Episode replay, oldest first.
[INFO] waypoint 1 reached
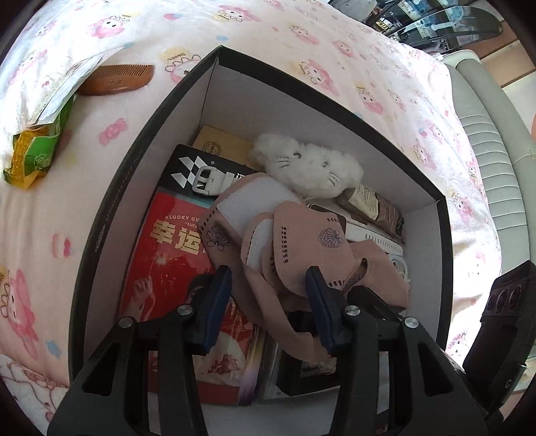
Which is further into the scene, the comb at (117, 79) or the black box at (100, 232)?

the comb

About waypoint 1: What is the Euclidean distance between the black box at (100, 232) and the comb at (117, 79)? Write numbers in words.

twenty centimetres

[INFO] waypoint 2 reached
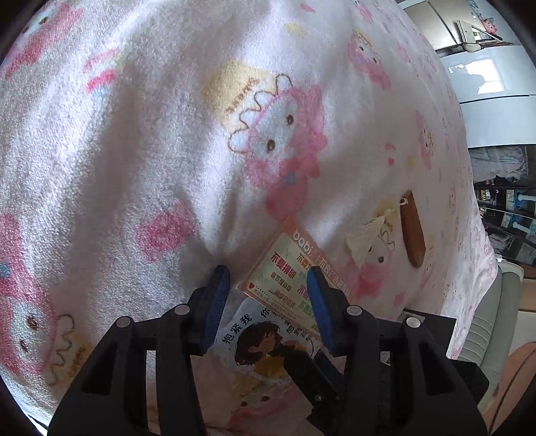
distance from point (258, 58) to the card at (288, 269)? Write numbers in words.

thirteen centimetres

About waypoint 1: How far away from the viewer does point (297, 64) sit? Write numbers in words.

twenty-seven centimetres

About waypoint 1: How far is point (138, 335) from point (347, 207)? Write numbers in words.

twenty-one centimetres

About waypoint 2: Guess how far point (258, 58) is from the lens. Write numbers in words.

ten centimetres

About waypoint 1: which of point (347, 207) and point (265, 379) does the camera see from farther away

point (347, 207)

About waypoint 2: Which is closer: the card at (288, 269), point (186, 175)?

point (186, 175)

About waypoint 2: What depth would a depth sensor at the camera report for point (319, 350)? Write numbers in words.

fifteen centimetres

